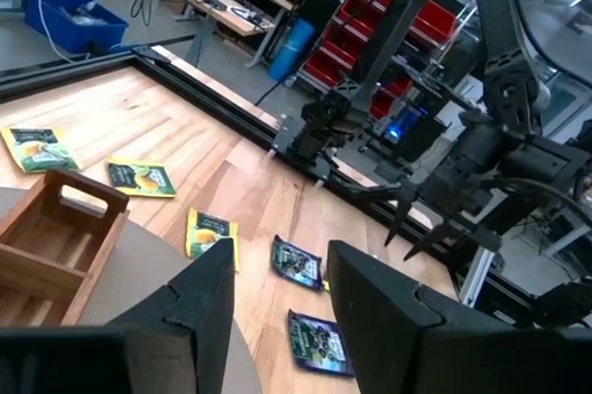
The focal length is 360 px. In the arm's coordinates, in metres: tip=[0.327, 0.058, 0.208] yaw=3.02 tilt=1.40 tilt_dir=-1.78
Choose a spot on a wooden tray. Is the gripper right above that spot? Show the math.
Wooden tray: at (21, 254)
Where the gripper would land: below the picture
Error right in the picture ≈ -0.104 m
Error up in the picture ≈ 0.106 m
Picture right, in the arm's axes = (cos(yaw), sin(yaw)) = (cos(3.02), sin(3.02)) = (-0.993, 0.121)
Picture up, in the arm's axes = (-sin(yaw), cos(yaw)) = (-0.121, -0.993)
Move = error right × picture right + error up × picture up = -0.104 × (-0.993, 0.121) + 0.106 × (-0.121, -0.993) = (0.090, -0.118) m
New position = tip + move = (0.327, 0.058) + (0.090, -0.118) = (0.417, -0.060) m
Length of the move = √(0.090² + (-0.118)²) = 0.148 m
Lined up (within 0.02 m)? 0.148 ≥ 0.02, so no
